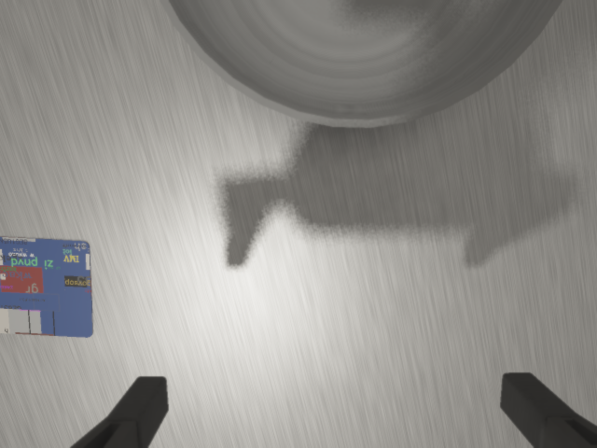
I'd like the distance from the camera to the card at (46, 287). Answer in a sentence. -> From where the picture was taken, the card at (46, 287) is about 0.195 meters away.
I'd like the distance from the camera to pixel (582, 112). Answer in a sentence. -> From where the picture was taken, pixel (582, 112) is about 0.179 meters away.
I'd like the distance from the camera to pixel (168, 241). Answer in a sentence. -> From where the picture was taken, pixel (168, 241) is about 0.191 meters away.
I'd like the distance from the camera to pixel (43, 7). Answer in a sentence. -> From where the picture was taken, pixel (43, 7) is about 0.174 meters away.
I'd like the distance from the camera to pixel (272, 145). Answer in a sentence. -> From where the picture was taken, pixel (272, 145) is about 0.183 meters away.
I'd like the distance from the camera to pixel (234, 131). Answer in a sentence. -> From where the picture was taken, pixel (234, 131) is about 0.182 meters away.
